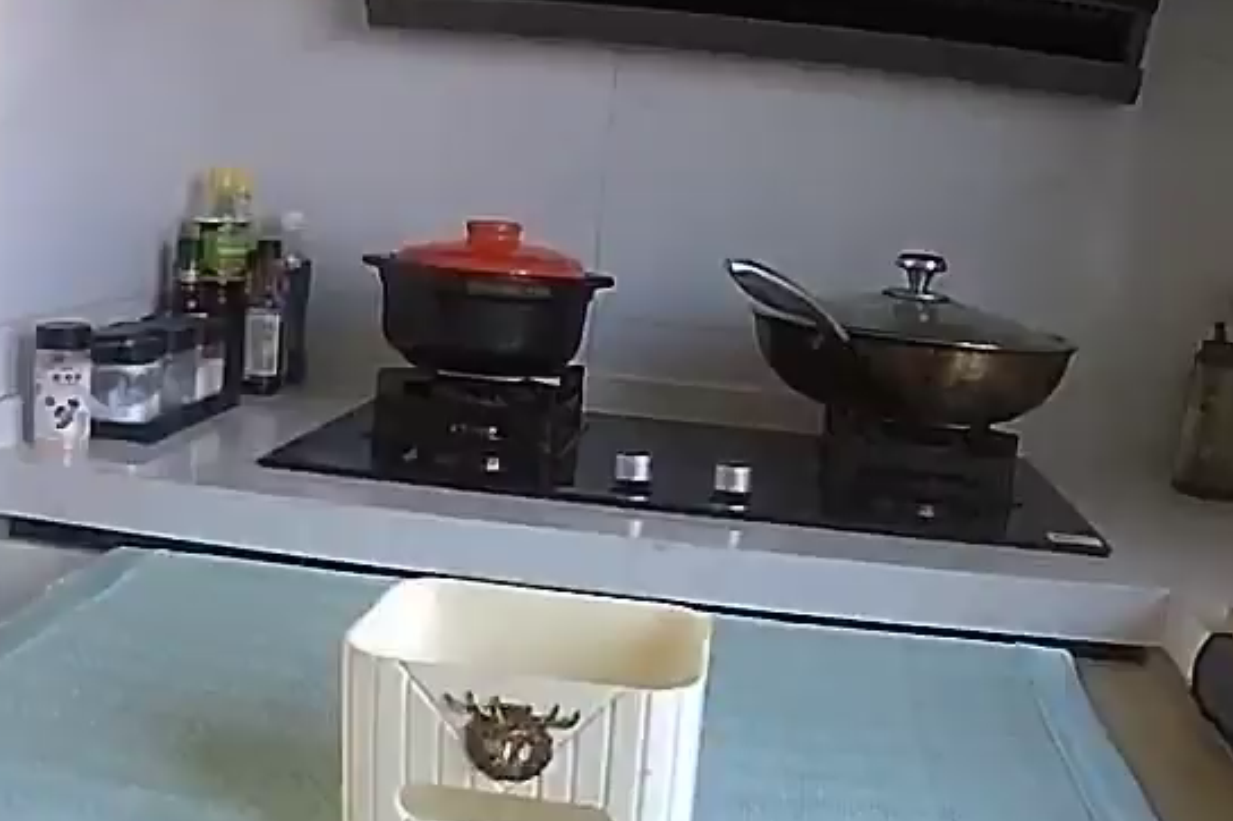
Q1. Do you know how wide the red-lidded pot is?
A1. 0.20 meters.

